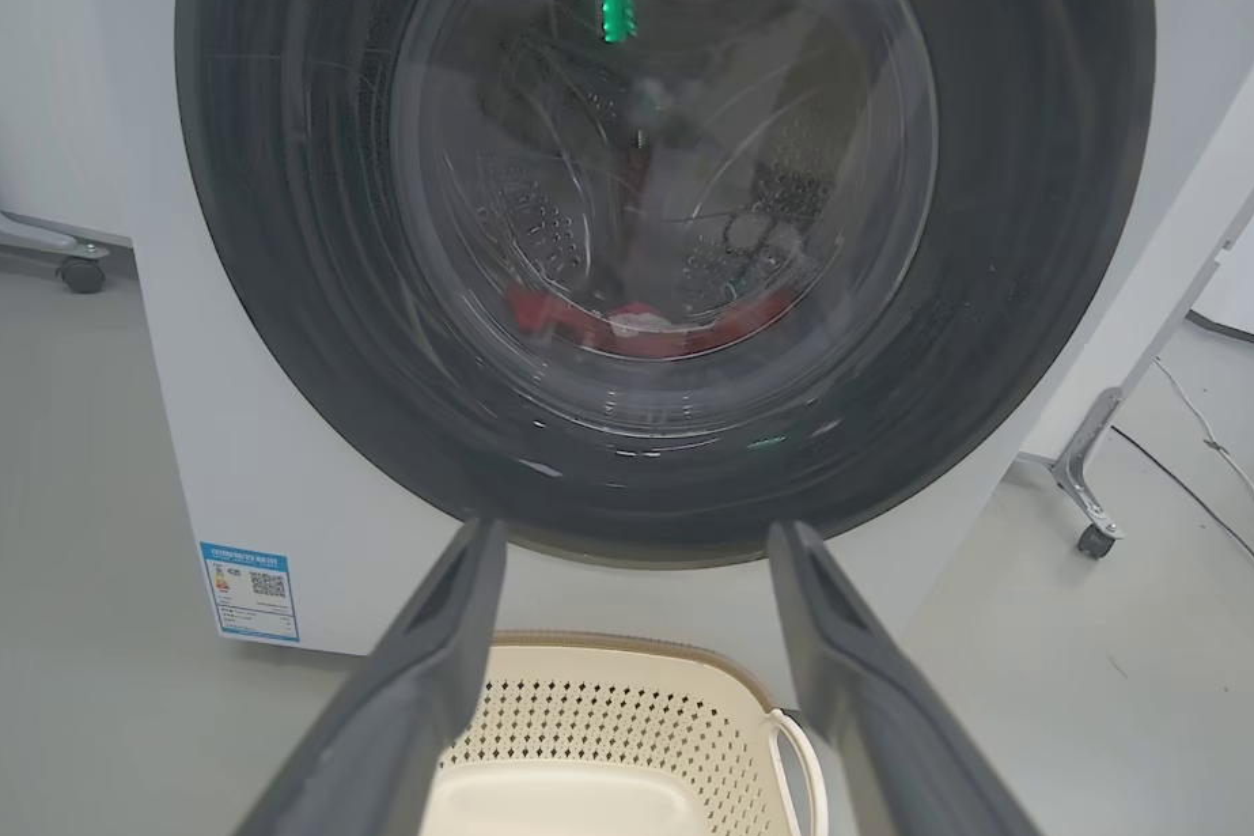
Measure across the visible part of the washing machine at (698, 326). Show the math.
Physical size ≈ 52.2 cm
Opposite edges: (148, 326), (1078, 326)
Size in pixels = 1078 - 148 = 930 px
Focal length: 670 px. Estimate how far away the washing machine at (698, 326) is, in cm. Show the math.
Distance = focal length * physical size / size in pixels = 670 * 52.2 / 930 = 37.6 cm
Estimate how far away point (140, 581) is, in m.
0.592
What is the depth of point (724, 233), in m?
0.411
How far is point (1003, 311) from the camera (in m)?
0.353
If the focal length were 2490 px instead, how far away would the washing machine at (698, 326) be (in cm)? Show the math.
Distance = focal length * physical size / size in pixels = 2490 * 52.2 / 930 = 139.8 cm
